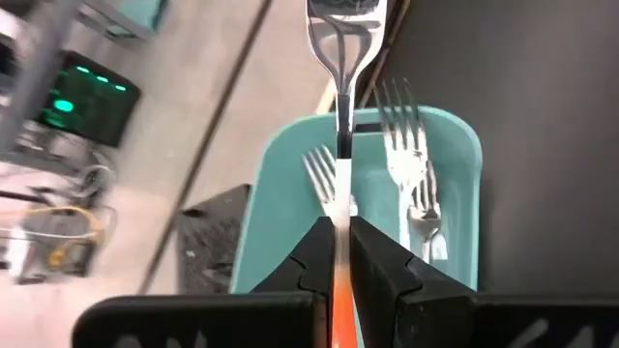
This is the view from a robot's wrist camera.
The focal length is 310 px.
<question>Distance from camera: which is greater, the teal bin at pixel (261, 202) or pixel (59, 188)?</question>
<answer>pixel (59, 188)</answer>
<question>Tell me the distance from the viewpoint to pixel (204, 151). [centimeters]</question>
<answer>171.0</answer>
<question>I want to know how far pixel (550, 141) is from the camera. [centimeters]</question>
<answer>20.9</answer>
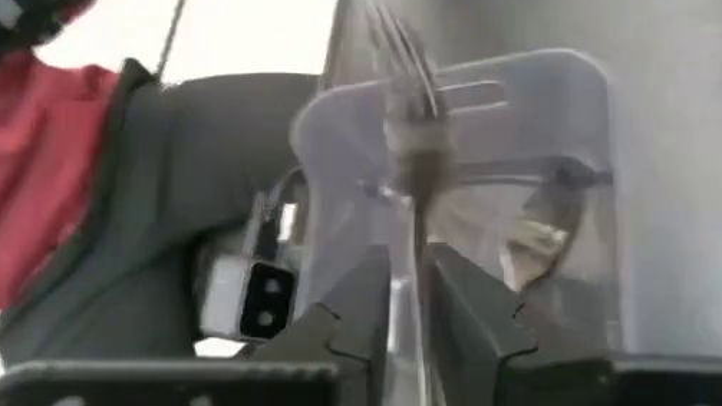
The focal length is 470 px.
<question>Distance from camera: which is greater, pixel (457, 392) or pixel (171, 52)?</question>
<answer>pixel (171, 52)</answer>
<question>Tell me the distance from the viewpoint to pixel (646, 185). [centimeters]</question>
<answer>21.3</answer>
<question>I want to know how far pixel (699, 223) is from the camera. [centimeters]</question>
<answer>19.9</answer>
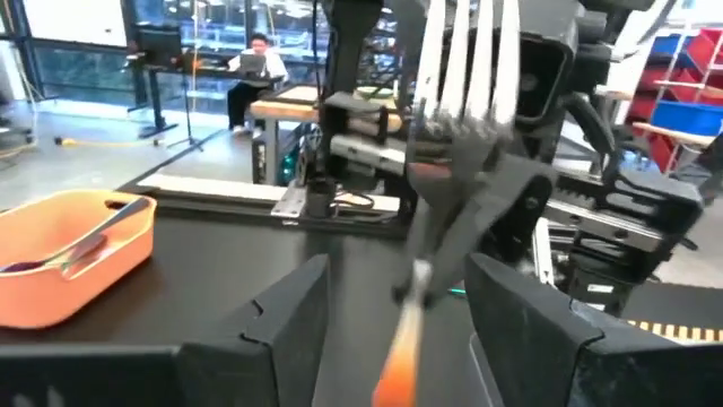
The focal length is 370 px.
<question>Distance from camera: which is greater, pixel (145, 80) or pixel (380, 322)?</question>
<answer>pixel (145, 80)</answer>
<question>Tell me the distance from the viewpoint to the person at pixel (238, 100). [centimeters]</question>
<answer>363.1</answer>
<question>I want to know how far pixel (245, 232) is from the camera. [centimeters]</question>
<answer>61.1</answer>
